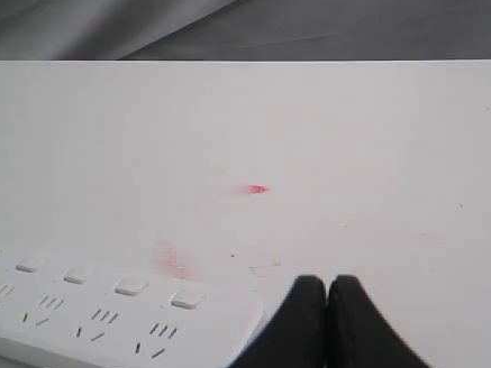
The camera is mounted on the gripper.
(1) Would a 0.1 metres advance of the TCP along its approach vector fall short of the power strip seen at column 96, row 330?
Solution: yes
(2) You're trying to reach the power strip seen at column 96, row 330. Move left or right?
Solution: Left, I think.
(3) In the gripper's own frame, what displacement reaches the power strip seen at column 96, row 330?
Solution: The gripper should go 0.128 metres to the left, 0.115 metres down and 0.173 metres forward.
